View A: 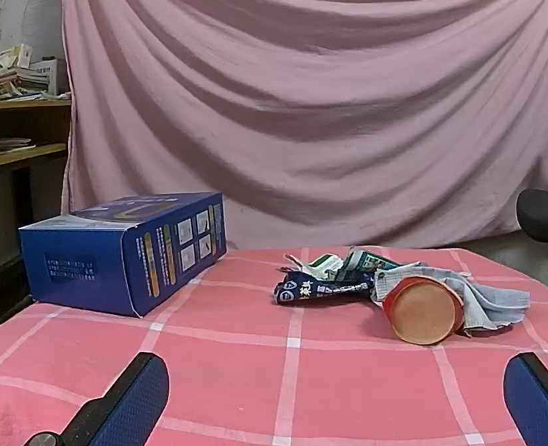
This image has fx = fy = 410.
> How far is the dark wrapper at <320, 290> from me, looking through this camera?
The dark wrapper at <320, 290> sits about 13.8 inches away.
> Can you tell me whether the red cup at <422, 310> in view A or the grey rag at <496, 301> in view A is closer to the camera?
the red cup
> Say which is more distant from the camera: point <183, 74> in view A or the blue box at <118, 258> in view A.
I'd go with point <183, 74> in view A.
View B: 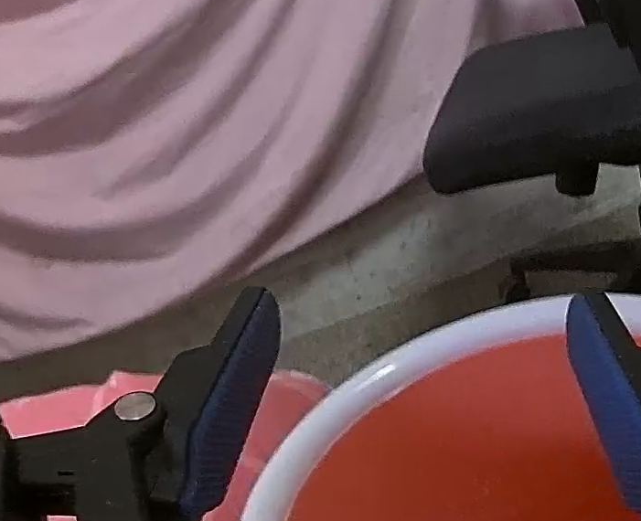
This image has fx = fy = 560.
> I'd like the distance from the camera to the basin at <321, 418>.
12.8 inches, roughly.
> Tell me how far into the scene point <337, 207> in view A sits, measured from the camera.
48.0 inches.
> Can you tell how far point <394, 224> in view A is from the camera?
I'd say 47.9 inches.
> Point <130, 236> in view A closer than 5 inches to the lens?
no
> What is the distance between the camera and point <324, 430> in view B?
It's 12.7 inches away.
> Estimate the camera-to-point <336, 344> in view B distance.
About 48.3 inches.
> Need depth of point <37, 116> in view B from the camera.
Maybe 38.0 inches.
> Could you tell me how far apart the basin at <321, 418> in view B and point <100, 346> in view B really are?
Somewhere around 42.8 inches.
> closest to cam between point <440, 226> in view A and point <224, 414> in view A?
That's point <224, 414> in view A.
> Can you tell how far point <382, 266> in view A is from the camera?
It's 14.8 inches away.
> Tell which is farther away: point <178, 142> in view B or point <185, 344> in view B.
Point <185, 344> in view B lies farther out.
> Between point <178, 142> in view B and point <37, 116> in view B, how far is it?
Close to 11.6 inches.
